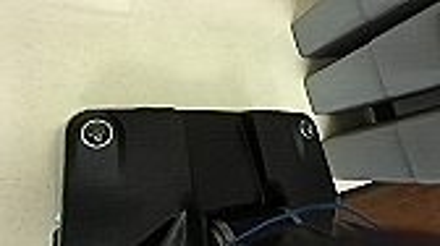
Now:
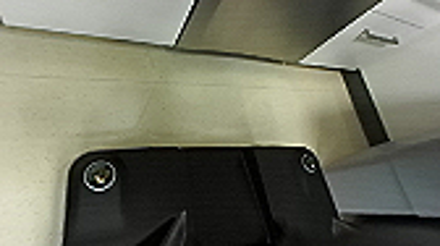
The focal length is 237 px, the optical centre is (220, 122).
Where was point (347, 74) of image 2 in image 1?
hidden
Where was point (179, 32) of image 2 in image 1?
out of view
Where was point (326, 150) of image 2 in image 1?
[324, 119]
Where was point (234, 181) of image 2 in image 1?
[231, 145]
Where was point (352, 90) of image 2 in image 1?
hidden
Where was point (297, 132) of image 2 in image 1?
[297, 100]
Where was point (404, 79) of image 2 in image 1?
hidden
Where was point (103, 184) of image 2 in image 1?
[100, 142]
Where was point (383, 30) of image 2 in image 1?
out of view
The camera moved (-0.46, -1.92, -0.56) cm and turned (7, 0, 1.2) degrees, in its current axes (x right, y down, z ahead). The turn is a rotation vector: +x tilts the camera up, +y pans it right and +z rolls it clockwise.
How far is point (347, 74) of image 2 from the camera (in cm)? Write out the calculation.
Same point in image 1: hidden, so can't triangulate
Estimated depth ≈ 153.4 cm
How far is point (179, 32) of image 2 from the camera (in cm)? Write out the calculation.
Same point in image 1: out of view, so can't triangulate
Estimated depth ≈ 80.5 cm
